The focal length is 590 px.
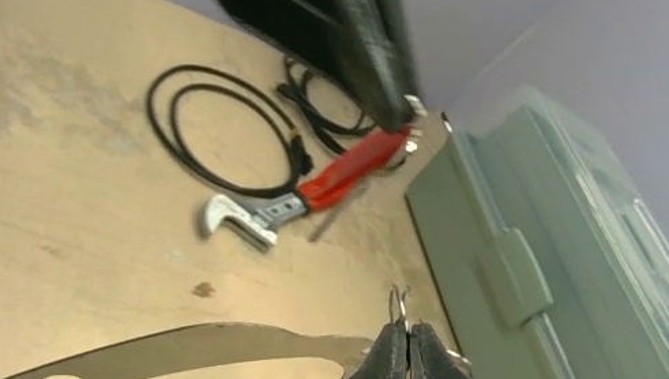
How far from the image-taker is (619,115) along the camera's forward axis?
0.787m

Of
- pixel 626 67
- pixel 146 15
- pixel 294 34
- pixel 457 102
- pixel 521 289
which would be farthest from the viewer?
pixel 457 102

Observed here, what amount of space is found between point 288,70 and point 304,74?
27 millimetres

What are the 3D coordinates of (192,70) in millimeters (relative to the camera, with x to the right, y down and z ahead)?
(-145, -125, 650)

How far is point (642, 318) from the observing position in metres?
0.496

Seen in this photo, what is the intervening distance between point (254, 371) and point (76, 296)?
0.449ft

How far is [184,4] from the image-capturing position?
721 millimetres

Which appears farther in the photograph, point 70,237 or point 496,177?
point 496,177

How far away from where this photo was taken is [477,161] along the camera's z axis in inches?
26.65

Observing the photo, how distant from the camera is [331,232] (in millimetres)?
628

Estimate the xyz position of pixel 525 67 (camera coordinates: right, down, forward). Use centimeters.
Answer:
(30.8, -19.7, 92.5)

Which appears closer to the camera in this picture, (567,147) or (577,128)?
(567,147)

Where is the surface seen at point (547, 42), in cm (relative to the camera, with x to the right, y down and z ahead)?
(33.6, -23.2, 90.2)

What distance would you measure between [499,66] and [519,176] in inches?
15.21

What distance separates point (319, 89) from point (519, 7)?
13.76 inches

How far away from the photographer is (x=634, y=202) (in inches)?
25.66

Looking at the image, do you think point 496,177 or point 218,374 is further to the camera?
point 496,177

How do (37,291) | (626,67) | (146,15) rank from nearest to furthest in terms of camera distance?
(37,291) → (146,15) → (626,67)

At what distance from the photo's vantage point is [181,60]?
649 mm

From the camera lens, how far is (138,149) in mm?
535

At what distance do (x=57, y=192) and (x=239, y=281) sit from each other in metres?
0.151

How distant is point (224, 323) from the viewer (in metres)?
0.475

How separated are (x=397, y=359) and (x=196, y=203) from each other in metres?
0.449
